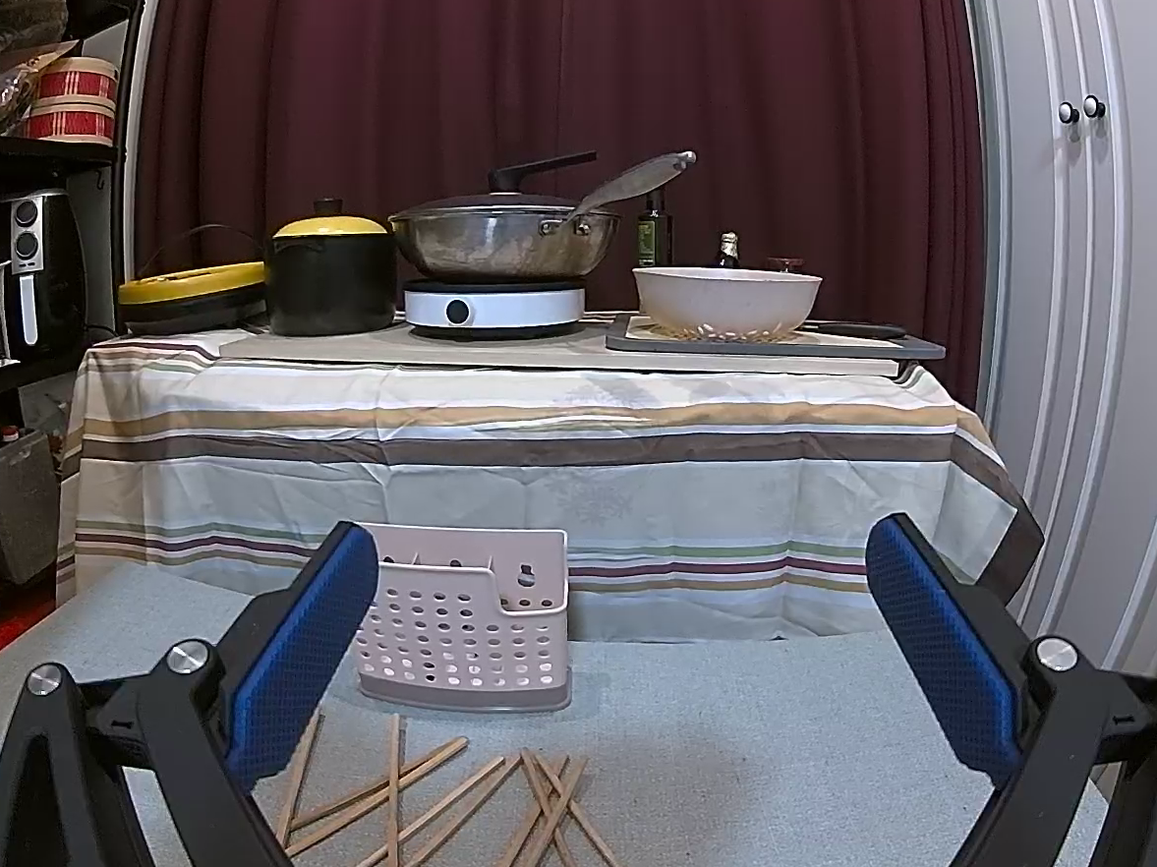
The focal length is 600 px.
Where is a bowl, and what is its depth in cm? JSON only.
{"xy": [737, 305], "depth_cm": 65.5}
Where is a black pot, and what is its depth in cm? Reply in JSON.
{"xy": [332, 265], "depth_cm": 77.3}
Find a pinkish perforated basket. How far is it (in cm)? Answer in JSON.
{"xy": [464, 629], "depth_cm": 41.5}
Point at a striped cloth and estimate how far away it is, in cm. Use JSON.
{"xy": [715, 504], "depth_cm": 60.5}
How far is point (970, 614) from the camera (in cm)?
7.5
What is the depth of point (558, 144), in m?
1.06
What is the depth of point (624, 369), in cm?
66.6
